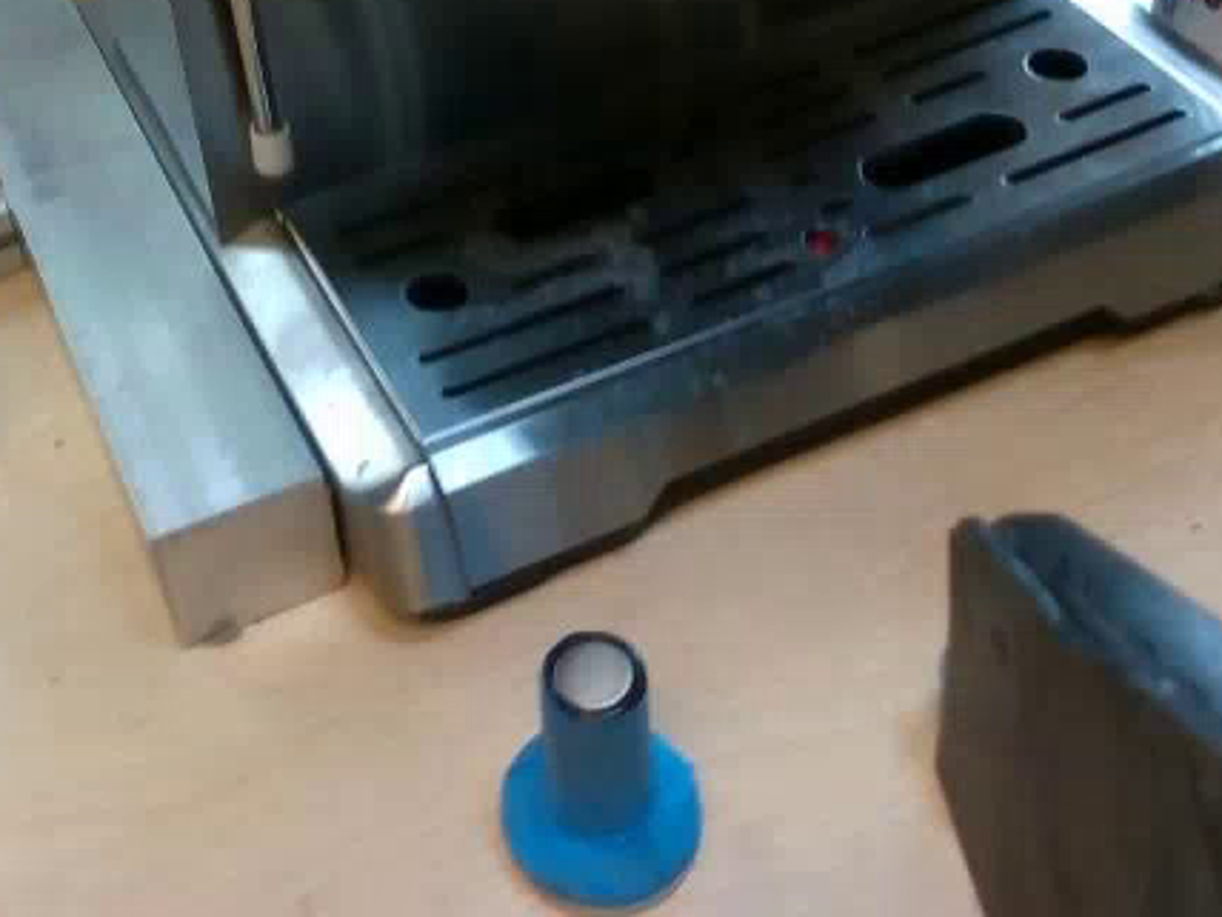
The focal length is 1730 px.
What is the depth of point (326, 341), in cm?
50.7
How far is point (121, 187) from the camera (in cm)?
57.3
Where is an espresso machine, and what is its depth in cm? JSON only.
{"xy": [618, 75], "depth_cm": 57.2}
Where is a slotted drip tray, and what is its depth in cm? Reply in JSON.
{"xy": [509, 281], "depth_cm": 51.4}
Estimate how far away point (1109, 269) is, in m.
0.52
